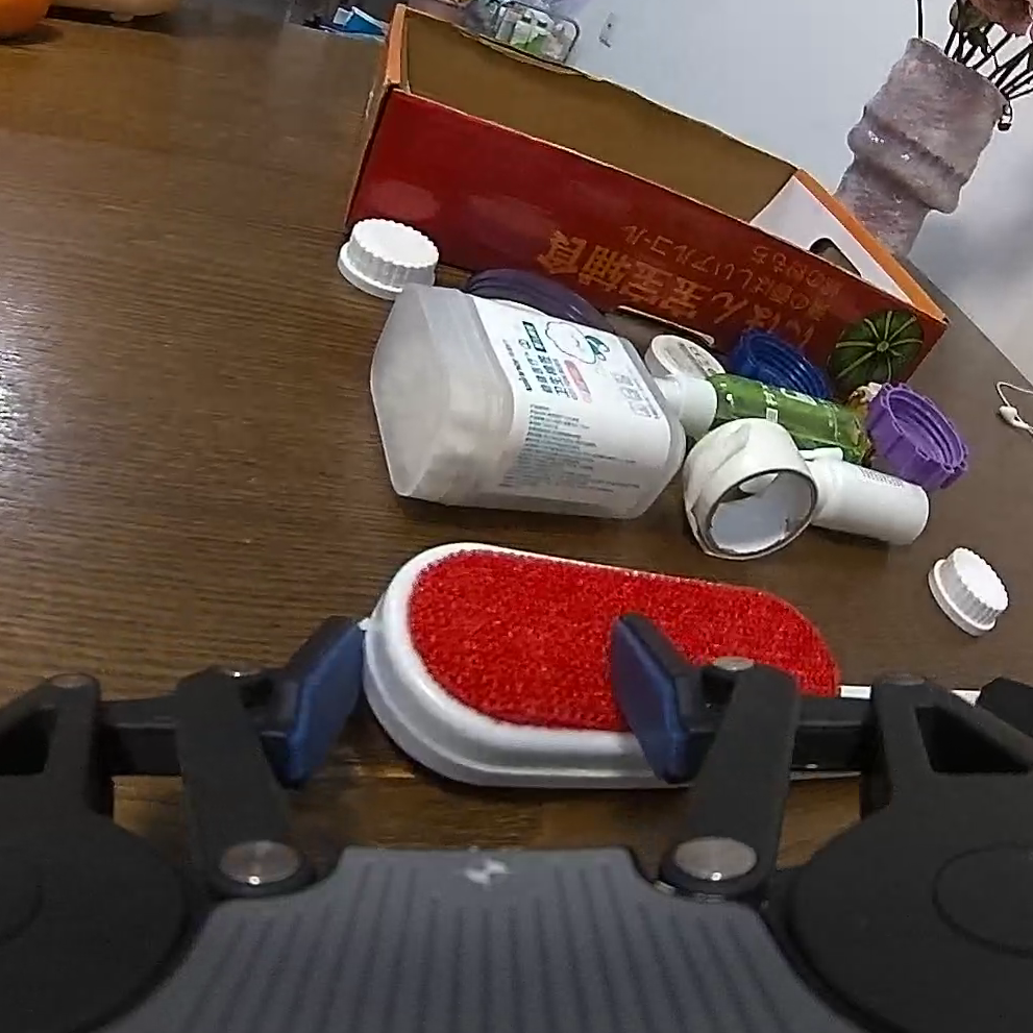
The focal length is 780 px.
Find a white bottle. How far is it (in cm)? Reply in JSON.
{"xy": [496, 402], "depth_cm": 20.6}
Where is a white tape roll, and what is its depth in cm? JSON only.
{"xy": [740, 520], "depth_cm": 27.4}
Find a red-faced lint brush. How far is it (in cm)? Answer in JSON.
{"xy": [485, 642], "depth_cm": 16.2}
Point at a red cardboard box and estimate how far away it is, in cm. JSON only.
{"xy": [520, 163], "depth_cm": 31.8}
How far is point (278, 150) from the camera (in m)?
0.384
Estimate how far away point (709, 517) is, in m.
0.252
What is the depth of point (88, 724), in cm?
8.1
